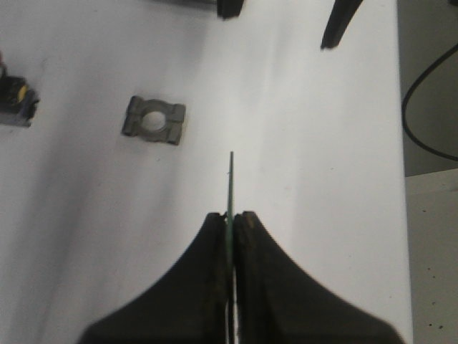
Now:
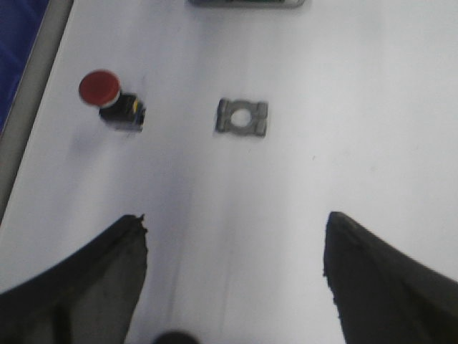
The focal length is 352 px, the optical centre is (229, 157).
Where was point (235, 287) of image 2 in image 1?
hidden
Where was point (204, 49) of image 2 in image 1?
[118, 38]
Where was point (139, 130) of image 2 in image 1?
[27, 125]
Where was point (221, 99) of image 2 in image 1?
[133, 97]
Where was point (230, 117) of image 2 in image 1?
[141, 118]
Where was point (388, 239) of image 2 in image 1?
[300, 265]
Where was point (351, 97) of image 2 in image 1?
[275, 109]
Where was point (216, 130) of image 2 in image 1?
[122, 132]
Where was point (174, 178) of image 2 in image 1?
[65, 185]
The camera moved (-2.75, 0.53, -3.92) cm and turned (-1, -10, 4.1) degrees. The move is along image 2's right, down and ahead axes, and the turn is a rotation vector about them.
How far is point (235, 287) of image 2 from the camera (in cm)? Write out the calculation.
Match in image 1: hidden, so can't triangulate
Depth: about 32.0 cm
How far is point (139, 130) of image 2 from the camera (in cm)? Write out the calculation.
Match in image 1: (27, 125)
Lens distortion: small
With the camera's turn undone = (27, 125) rotated by (1, 10, -4.1) degrees = (100, 133)
Parallax in x = 100 - 139 = -39 px
Pixels from centre = 100 - 229 = -129 px
Depth = (focal length * move right - pixels from centre * move ahead) / parallax = (352 * (-2.75) - (-129) * (-3.92)) / (-39) = (-968 - 505.68) / (-39) = -1473.68 / (-39) = 37.8 cm
